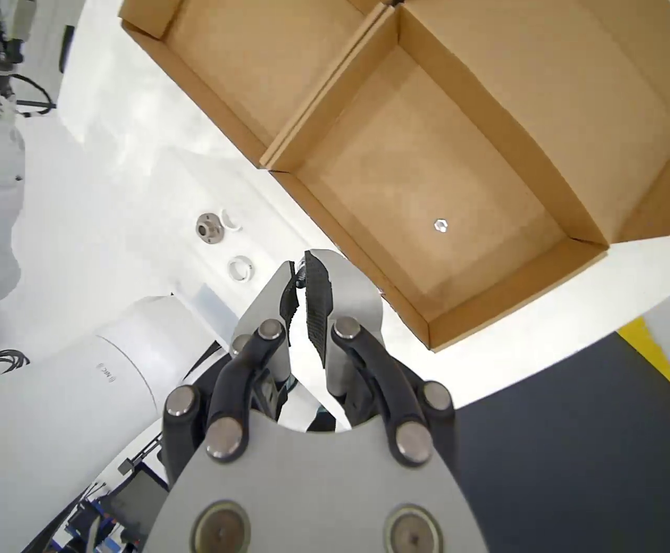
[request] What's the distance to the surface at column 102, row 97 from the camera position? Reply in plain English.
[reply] It's about 0.456m away.
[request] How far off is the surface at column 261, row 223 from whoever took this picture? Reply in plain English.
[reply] Approximately 0.419m.
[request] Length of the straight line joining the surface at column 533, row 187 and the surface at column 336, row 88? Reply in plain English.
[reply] They're about 0.246m apart.
